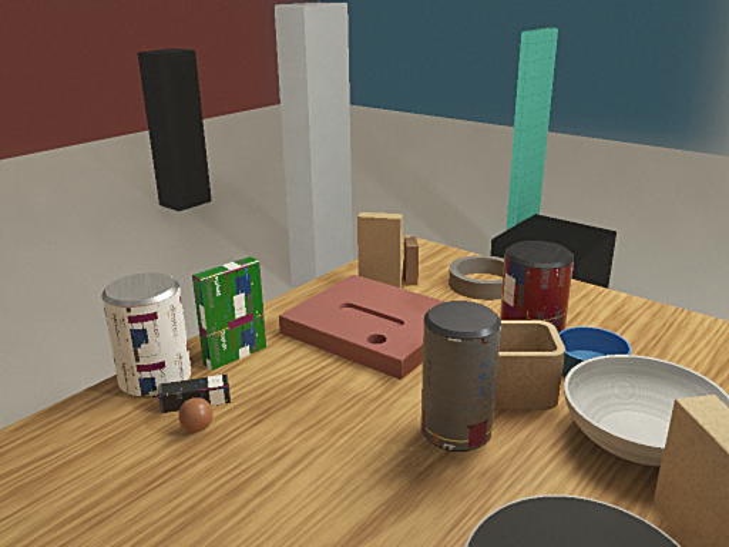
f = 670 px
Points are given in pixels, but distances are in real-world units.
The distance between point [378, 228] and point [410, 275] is 3.4 inches.
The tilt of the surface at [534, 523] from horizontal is 80°.
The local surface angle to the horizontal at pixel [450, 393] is 90°.
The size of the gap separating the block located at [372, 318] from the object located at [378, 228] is 0.3 inches.
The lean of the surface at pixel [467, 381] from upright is 0°.
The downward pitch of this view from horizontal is 24°.
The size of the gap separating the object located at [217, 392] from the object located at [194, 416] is 0.7 inches.
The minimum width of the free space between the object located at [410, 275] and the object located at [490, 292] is 1.7 inches.
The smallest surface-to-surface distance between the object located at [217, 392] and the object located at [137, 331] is 0.2 inches.
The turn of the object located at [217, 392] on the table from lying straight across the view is 14°.
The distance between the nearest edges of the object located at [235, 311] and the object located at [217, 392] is 1.7 inches.
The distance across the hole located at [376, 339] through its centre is 0.9 inches.
